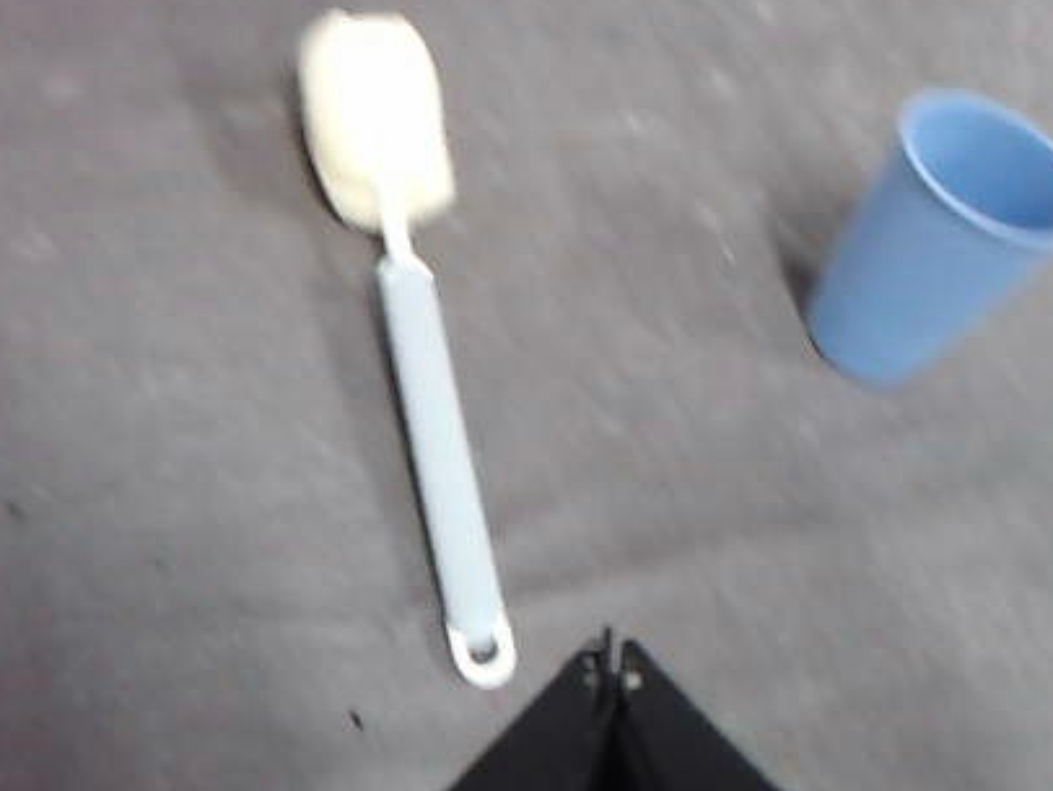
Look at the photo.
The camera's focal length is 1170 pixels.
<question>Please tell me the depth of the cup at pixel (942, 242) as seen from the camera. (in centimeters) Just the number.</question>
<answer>43.6</answer>
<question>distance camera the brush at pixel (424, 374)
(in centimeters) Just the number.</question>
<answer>41.5</answer>
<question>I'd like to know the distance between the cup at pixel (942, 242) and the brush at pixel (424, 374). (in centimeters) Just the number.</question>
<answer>19.6</answer>
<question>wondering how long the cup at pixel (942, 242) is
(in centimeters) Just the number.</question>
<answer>12.4</answer>
